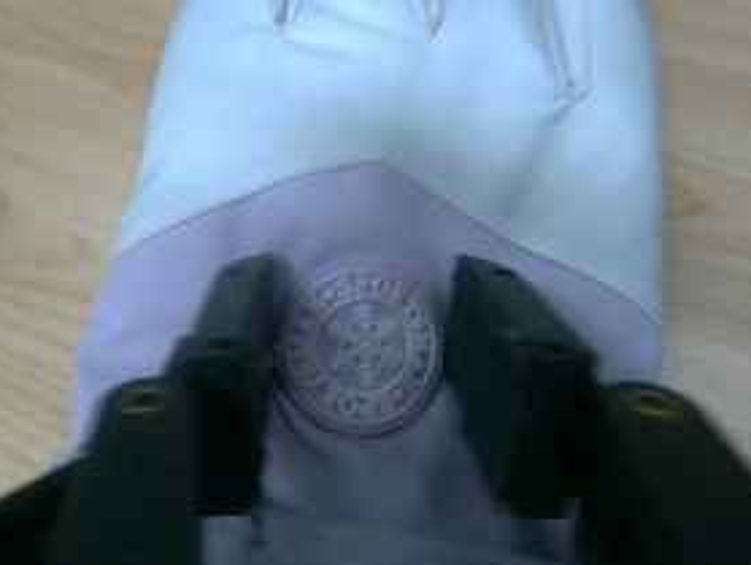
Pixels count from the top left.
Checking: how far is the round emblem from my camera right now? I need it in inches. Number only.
3.5
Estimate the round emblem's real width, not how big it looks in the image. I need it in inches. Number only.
1.0
